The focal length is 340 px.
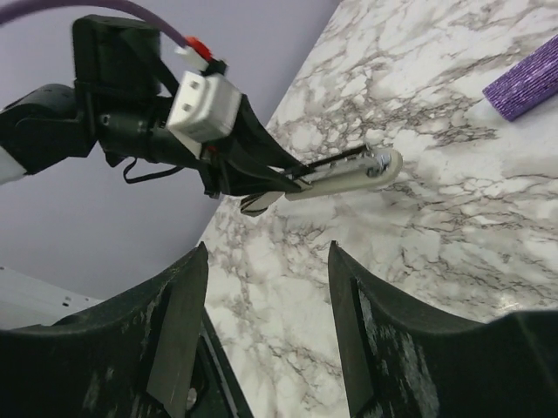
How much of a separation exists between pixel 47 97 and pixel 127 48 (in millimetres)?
96

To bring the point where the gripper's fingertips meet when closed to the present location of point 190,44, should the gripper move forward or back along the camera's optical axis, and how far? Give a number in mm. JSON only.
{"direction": "forward", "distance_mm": 91}

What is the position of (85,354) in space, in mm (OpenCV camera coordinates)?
(-33, 24, 56)

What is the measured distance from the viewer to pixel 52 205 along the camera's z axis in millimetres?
687

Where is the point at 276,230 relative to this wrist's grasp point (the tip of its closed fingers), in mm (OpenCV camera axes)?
(-1, 11, 388)

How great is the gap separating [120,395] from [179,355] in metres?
0.04

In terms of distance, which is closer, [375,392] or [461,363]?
[461,363]

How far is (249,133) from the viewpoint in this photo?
33.6 centimetres

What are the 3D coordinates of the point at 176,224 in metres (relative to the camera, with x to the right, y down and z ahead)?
(-0.244, 0.031, 0.796)

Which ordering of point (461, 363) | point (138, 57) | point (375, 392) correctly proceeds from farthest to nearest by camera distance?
point (138, 57), point (375, 392), point (461, 363)

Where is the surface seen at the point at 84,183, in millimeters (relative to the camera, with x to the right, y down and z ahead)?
(-407, -57, 700)

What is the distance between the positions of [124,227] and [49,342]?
2.530ft

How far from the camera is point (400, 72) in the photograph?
0.47 metres

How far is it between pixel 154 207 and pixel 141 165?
9.8 centimetres

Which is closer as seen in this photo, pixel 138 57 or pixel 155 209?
pixel 138 57

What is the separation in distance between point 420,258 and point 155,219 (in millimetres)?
620

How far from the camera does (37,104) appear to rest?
0.30 m

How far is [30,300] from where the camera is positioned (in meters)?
0.43

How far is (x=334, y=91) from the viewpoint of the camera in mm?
604

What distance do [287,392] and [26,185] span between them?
63.4 centimetres

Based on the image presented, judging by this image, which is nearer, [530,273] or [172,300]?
[172,300]

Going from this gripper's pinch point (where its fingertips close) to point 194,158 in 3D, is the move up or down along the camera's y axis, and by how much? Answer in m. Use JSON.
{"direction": "up", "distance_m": 0.069}

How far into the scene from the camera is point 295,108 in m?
0.70

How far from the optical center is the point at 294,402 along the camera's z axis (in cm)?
35.0

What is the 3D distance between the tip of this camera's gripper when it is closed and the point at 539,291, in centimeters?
20.1

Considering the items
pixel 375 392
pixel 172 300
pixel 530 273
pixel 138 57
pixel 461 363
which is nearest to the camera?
pixel 461 363

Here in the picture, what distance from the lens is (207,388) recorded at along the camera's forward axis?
1.590 ft
